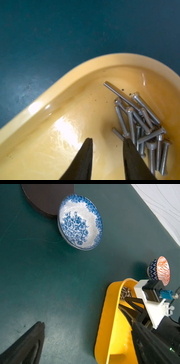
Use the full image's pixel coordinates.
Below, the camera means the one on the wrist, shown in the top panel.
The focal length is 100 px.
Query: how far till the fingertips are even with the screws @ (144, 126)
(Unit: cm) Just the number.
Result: 2.5
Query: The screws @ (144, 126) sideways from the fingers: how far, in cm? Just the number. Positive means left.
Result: -4.5
